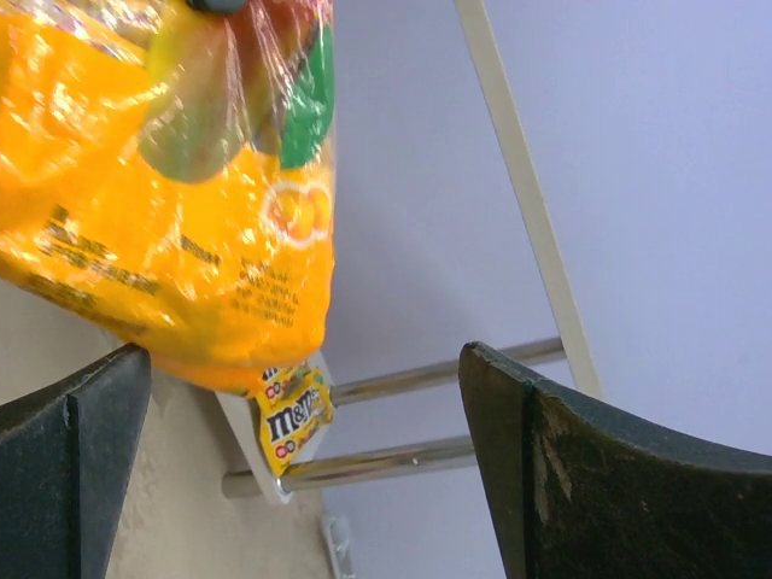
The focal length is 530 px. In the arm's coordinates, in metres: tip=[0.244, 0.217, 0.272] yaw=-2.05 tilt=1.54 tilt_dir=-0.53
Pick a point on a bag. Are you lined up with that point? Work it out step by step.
Bag: pixel (115, 181)
Spot straight below the gripper: (243, 369)
Offset right in the picture ≈ -0.062 m
Offset up in the picture ≈ 0.020 m
Picture right, in the arm's axes = (cos(yaw), sin(yaw)) = (cos(-2.05), sin(-2.05)) = (-0.461, -0.887)
Picture up, in the arm's axes = (-sin(yaw), cos(yaw)) = (0.887, -0.461)
Move = offset right × picture right + offset up × picture up = -0.062 × (-0.461, -0.887) + 0.020 × (0.887, -0.461) = (0.046, 0.046) m
Goal = tip + move = (0.244, 0.217) + (0.046, 0.046) = (0.290, 0.263) m
Distance to move = √(0.046² + 0.046²) = 0.065 m
Lined up (within 0.02 m)? 0.065 ≥ 0.02, so no
